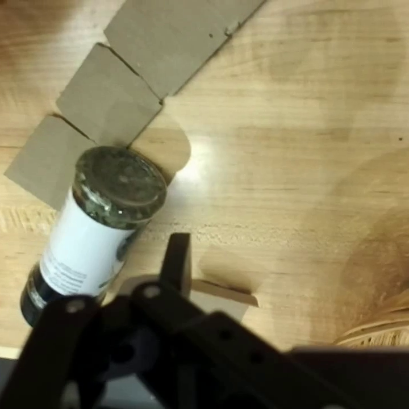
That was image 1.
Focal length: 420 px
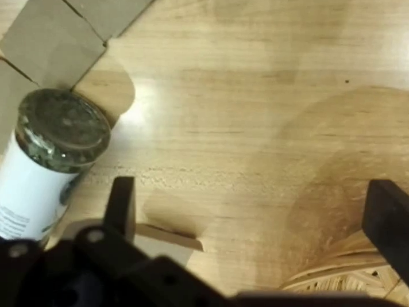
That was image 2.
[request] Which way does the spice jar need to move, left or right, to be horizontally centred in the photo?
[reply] Right
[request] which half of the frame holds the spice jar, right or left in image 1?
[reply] Left
